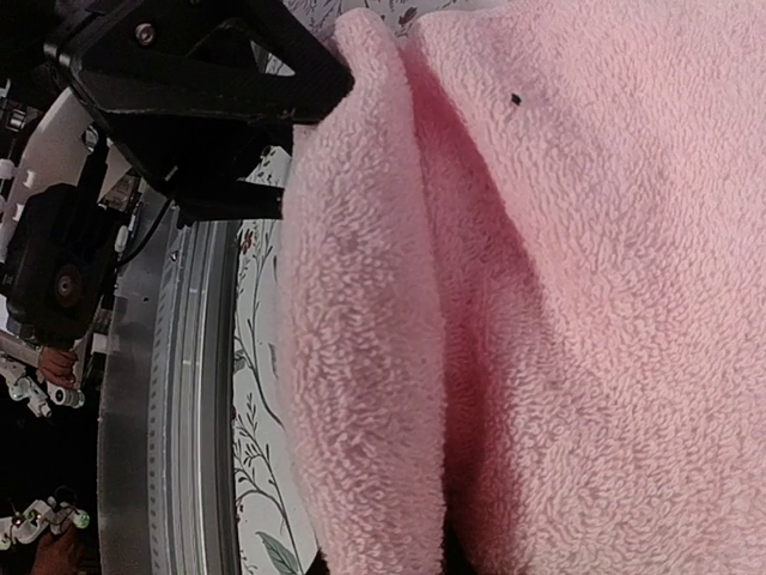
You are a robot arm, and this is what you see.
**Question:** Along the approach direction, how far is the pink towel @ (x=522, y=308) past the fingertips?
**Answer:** 15 mm

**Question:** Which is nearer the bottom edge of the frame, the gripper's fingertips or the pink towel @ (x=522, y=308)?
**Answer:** The gripper's fingertips

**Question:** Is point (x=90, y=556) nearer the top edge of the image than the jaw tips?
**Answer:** No

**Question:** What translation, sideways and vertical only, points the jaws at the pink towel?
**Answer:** Right by 30 mm / up by 45 mm

